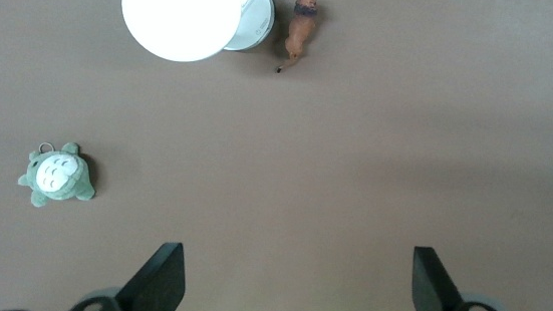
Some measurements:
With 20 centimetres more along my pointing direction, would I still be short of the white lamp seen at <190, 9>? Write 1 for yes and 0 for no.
1
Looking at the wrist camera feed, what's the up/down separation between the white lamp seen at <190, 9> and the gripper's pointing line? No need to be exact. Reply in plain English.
Jog 16 centimetres up.
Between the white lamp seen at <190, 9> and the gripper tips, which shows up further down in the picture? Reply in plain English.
In the picture, the gripper tips appear further down.
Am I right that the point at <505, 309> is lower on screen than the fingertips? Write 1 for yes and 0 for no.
1.
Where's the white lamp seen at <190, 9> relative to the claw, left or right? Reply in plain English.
Left for the white lamp seen at <190, 9>.
